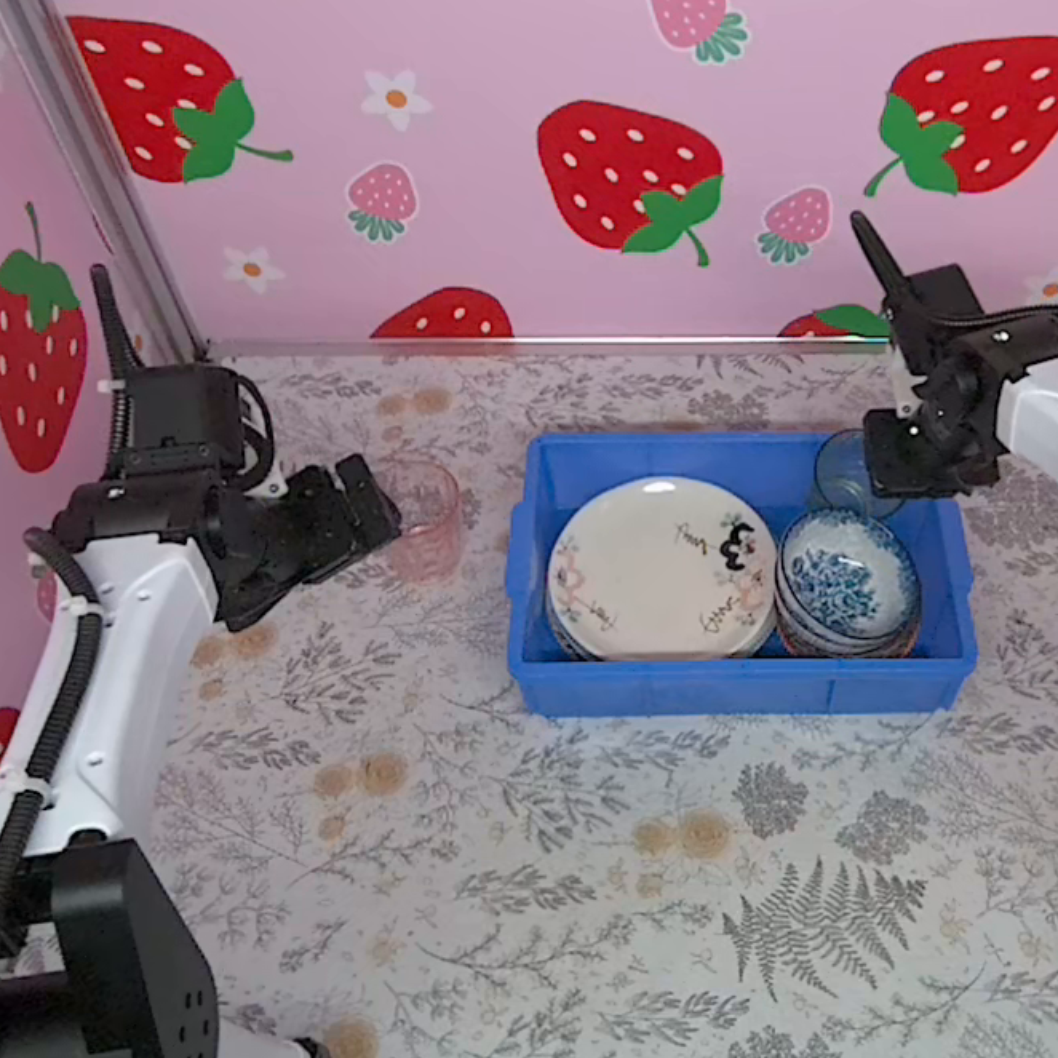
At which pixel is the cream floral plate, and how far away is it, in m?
(644, 569), 1.022 m
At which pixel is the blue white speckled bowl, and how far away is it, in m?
(844, 584), 0.957 m
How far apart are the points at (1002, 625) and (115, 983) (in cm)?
77.6
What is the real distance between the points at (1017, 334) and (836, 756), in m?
0.393
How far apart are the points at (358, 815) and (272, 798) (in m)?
0.072
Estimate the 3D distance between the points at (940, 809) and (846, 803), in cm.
7.5
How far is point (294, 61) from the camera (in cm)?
102.3
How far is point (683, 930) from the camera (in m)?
0.866
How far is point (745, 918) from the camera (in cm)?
86.8
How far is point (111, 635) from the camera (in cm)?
52.2
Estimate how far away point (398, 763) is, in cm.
94.6
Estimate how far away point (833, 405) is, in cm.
120.2
